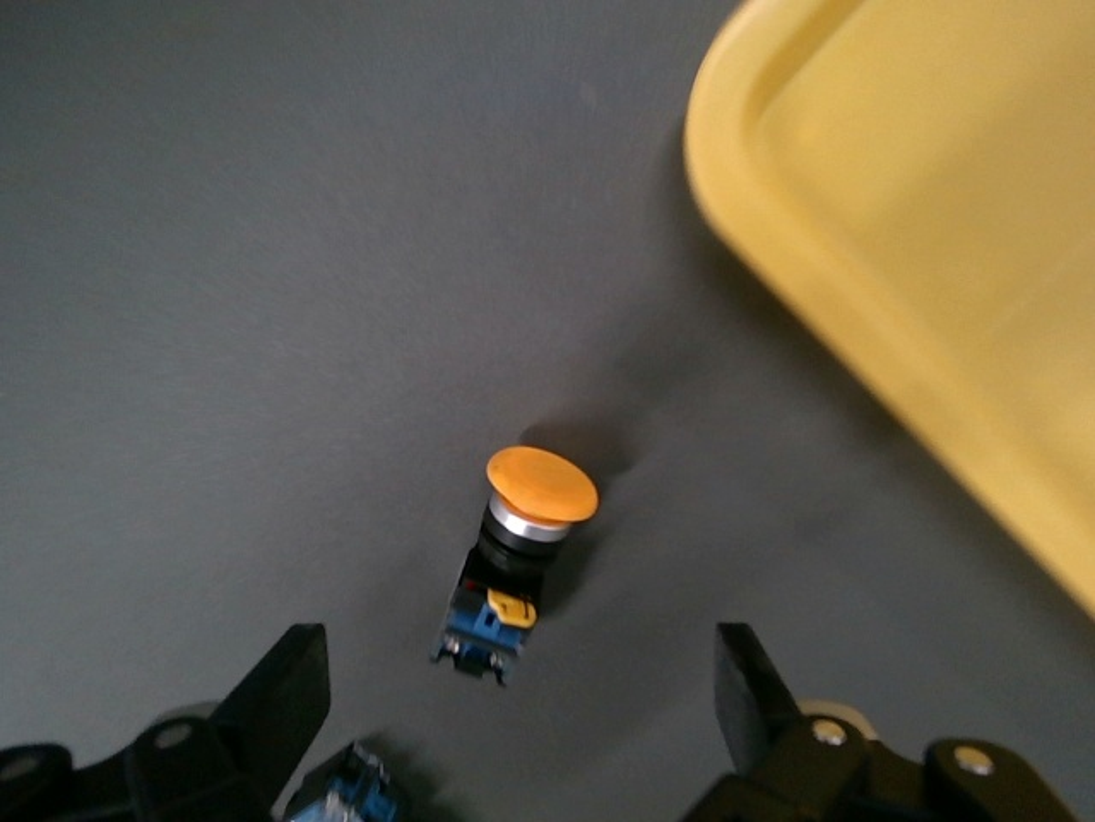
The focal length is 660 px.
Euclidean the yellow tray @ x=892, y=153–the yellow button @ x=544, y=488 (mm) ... 146
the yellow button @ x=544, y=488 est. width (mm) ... 37
